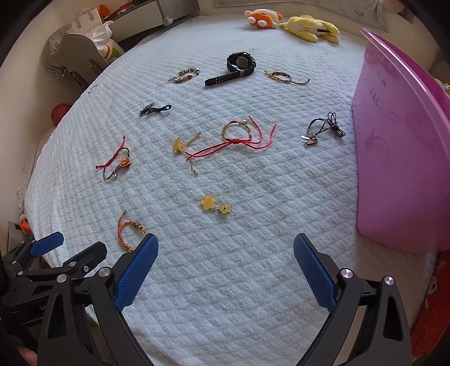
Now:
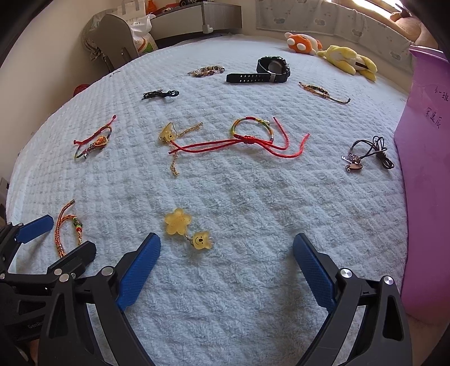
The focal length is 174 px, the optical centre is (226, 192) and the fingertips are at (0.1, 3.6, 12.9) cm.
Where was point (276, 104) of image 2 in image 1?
[249, 101]
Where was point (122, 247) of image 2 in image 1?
[178, 226]
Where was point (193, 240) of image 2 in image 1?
[220, 209]
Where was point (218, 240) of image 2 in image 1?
[233, 206]
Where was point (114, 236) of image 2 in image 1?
[169, 222]
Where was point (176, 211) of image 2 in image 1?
[205, 196]
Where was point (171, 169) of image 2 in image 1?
[192, 170]
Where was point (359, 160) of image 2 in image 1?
[315, 136]
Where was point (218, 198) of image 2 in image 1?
[227, 183]
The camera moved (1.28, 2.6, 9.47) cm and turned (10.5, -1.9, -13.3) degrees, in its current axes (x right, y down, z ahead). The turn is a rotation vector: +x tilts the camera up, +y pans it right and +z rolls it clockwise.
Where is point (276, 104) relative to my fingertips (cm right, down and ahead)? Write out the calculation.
Same point in image 1: (249, 101)
Lens distortion: large, but it has little effect on this depth
Corrected for the turn = (249, 101) rotated by (-10.5, 1.9, 13.3) degrees = (269, 145)
Shift in y = 145 - 104 = 41 px
Pixels from centre = 145 - 192 = -47 px
Depth = (focal length * move down - pixels from centre * move ahead) / shift = (174 * 2.6 - (-47) * 9.47) / 41 = (452.4 - (-445.09)) / 41 = 897.49 / 41 = 21.9 cm
Right of the camera ~ 7.3 cm
Down from the camera ~ -12.7 cm
Offset = (right, down, depth) - fingertips = (7.3, -12.7, 21.9) - (0.1, 3.6, 12.9) = (7.2, -16.3, 9.0) cm
Is that point where the fingertips would close? no
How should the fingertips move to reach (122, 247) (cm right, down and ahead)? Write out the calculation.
Same point in image 1: (178, 226)
Lens distortion: too large to triangulate
Estimated depth ~ 11.1 cm
Right of the camera ~ -8.0 cm
Down from the camera ~ 4.2 cm
Offset = (right, down, depth) - fingertips = (-8.0, 4.2, 11.1) - (0.1, 3.6, 12.9) = (-8.1, 0.6, -1.8) cm
Is that point where the fingertips would close? no
